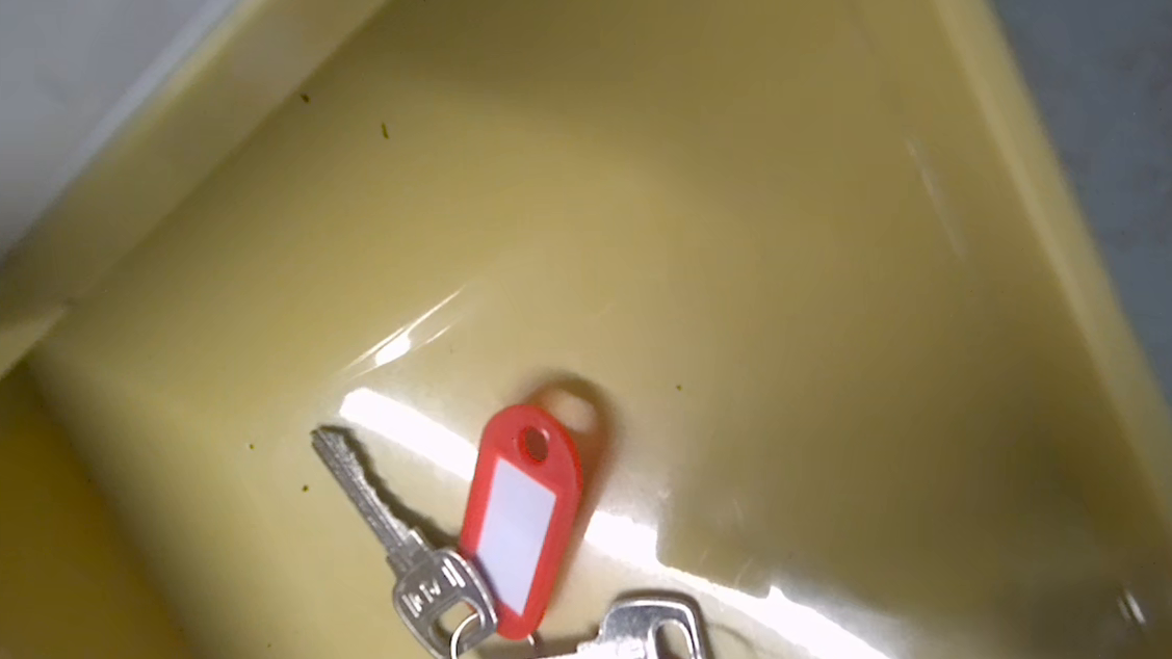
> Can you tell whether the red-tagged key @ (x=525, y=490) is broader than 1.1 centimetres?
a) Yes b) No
a) Yes
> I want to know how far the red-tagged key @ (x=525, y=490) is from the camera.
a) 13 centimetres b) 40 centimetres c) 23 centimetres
a) 13 centimetres
